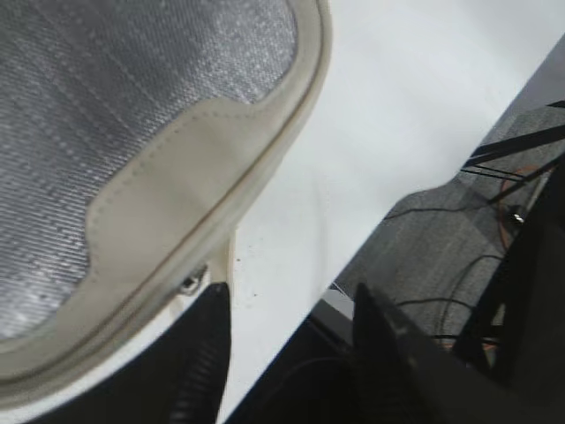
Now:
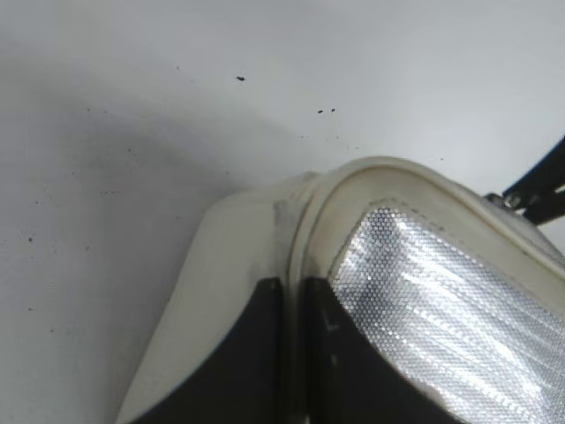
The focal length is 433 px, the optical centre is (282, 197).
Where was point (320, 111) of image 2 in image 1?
out of view
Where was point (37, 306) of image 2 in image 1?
out of view
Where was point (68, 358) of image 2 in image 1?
out of view
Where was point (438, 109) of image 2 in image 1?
out of view
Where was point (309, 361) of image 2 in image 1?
on the gripper
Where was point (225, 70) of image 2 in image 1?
out of view
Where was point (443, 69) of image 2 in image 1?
out of view
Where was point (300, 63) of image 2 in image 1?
out of view
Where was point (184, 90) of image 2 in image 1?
out of view
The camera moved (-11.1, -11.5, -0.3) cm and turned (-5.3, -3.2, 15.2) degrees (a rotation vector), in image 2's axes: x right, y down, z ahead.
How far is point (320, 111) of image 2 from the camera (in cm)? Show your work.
Match in image 1: out of view, so can't triangulate
Estimated depth ~ 27.0 cm
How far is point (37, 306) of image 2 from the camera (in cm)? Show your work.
Match in image 1: out of view, so can't triangulate
Estimated depth ~ 21.8 cm
